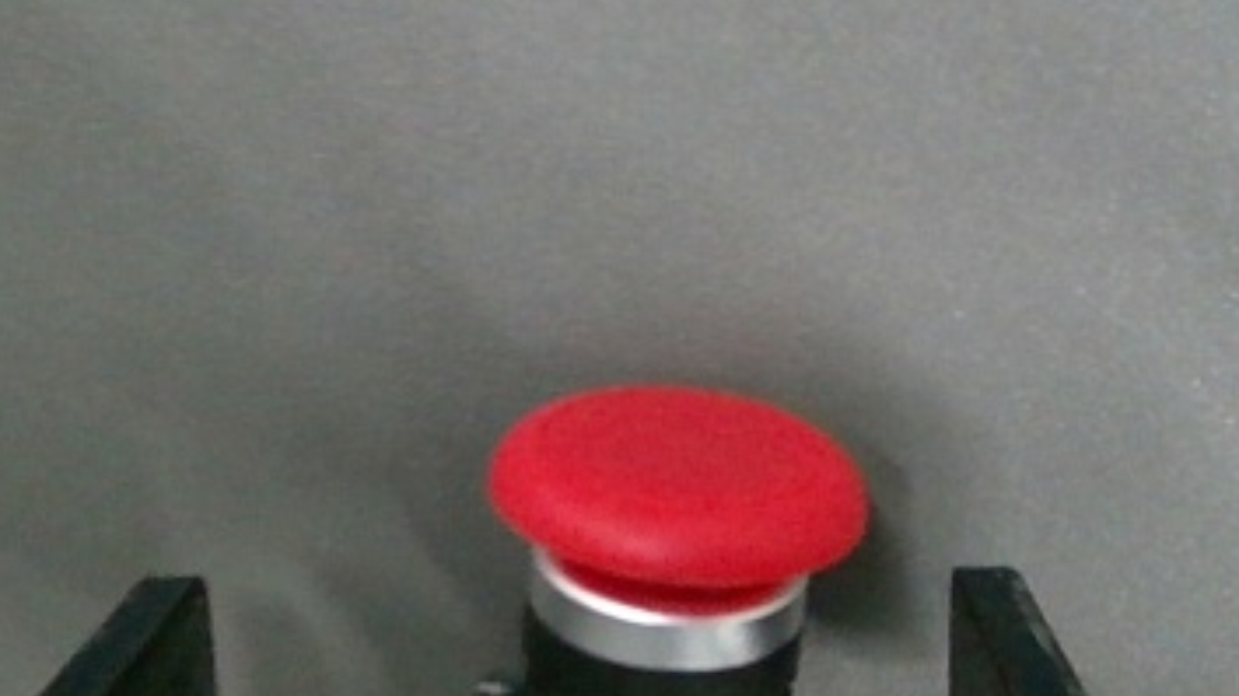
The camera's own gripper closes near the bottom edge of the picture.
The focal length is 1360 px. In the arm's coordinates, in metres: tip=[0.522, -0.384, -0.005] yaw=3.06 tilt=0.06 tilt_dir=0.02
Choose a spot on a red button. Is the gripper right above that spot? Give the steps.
Red button: pixel (670, 617)
Spot straight below the gripper: (587, 670)
Gap right in the picture ≈ 0.013 m
Gap up in the picture ≈ 0.022 m
Picture right, in the arm's axes = (cos(yaw), sin(yaw)) = (cos(3.06), sin(3.06)) = (-0.997, 0.082)
Picture up, in the arm's axes = (-sin(yaw), cos(yaw)) = (-0.082, -0.997)
Move = gap right × picture right + gap up × picture up = 0.013 × (-0.997, 0.082) + 0.022 × (-0.082, -0.997) = (-0.015, -0.021) m
Target = tip + move = (0.522, -0.384) + (-0.015, -0.021) = (0.507, -0.405) m
Distance to move = √((-0.015)² + (-0.021)²) = 0.026 m
Lined up (within 0.02 m)? 0.026 ≥ 0.02, so no
